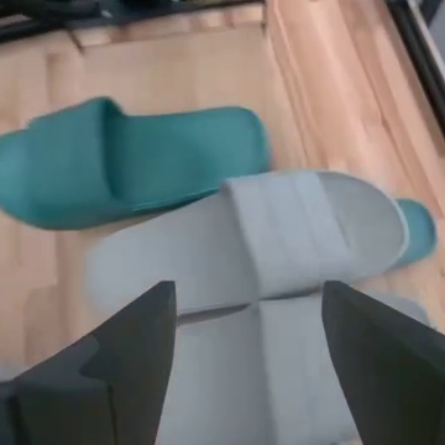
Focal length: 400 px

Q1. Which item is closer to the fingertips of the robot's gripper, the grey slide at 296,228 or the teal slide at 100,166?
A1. the grey slide

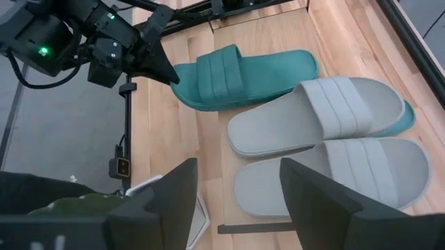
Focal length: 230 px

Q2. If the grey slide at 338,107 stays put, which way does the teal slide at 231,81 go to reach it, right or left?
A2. right

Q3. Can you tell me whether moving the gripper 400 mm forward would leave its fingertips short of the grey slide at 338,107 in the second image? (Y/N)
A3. N

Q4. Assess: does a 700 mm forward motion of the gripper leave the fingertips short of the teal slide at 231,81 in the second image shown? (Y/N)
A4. N

